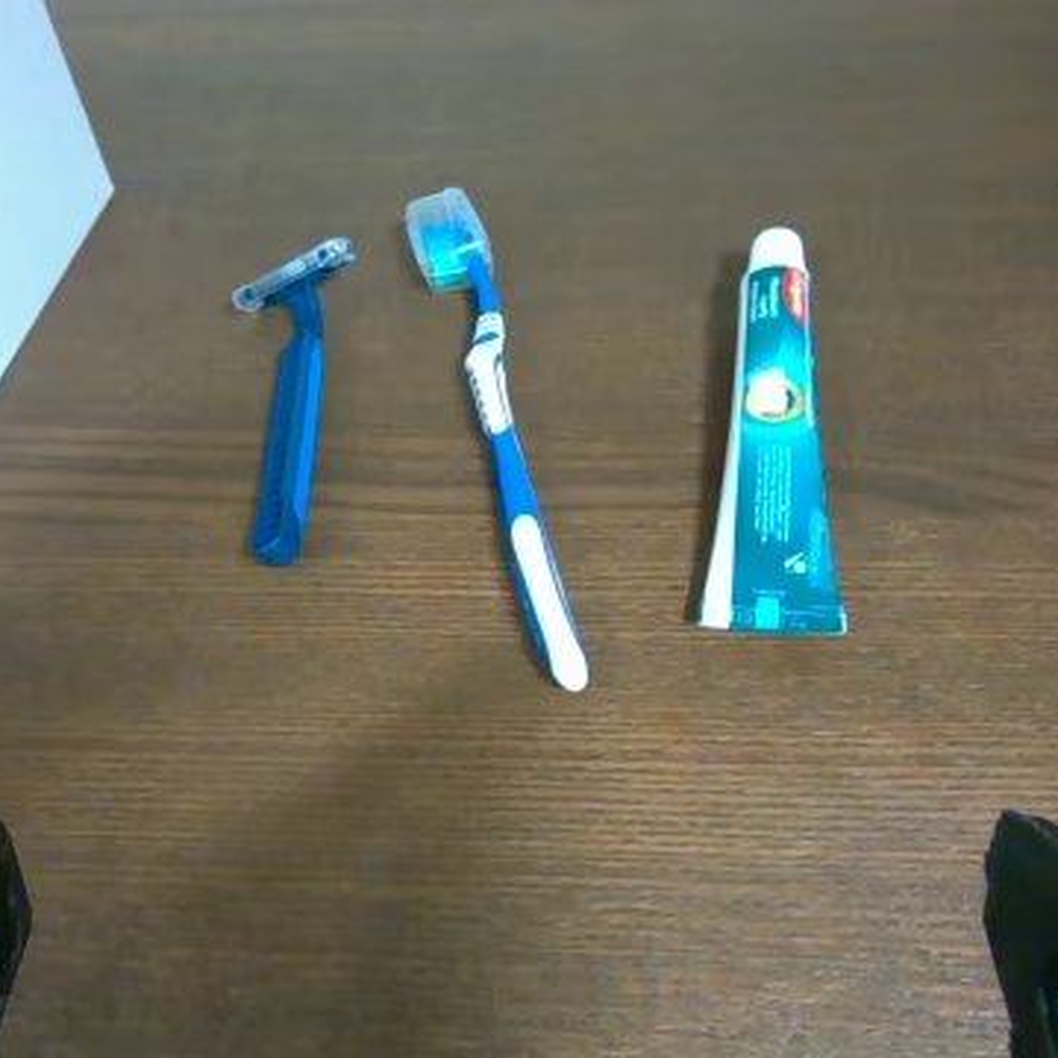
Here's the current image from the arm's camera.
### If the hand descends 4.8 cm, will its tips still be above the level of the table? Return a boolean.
true

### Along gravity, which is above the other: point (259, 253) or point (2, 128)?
point (2, 128)

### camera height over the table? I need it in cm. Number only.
21.4

